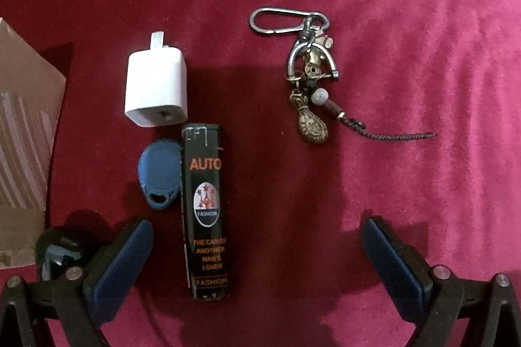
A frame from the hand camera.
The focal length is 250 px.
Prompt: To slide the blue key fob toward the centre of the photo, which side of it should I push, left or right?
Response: left

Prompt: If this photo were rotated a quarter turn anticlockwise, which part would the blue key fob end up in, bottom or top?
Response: bottom

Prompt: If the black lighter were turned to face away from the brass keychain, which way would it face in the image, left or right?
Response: left

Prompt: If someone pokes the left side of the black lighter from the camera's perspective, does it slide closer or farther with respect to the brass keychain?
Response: closer

